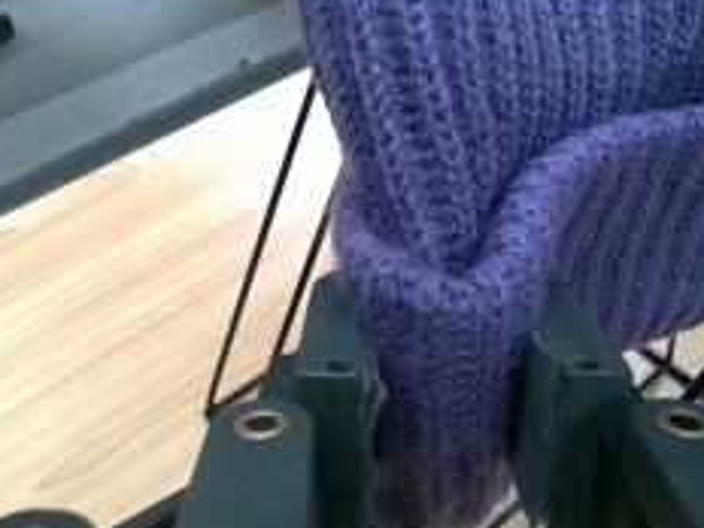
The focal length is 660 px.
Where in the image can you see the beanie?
[453, 386]

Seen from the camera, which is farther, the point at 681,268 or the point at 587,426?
the point at 681,268

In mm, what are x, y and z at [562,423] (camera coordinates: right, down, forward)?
(24, 18, 73)

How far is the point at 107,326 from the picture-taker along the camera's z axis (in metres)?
0.352

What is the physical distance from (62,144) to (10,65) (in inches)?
13.79

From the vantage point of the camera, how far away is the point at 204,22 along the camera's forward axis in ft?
5.474

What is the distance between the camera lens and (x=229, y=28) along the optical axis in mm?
1646

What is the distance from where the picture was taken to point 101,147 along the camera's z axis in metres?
1.363

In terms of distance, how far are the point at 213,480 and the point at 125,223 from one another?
0.364 metres

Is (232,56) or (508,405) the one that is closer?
(508,405)

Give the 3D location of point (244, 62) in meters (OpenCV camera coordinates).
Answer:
(-0.249, -0.467, 1.546)

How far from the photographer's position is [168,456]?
302 millimetres

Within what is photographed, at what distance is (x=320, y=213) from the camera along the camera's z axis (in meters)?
0.399

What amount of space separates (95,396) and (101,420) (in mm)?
14

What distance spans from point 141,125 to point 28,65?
1.250 ft

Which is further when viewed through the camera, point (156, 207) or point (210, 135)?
point (210, 135)

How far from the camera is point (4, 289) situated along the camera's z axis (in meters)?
0.371

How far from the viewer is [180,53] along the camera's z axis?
1.575 m

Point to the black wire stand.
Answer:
[256, 268]
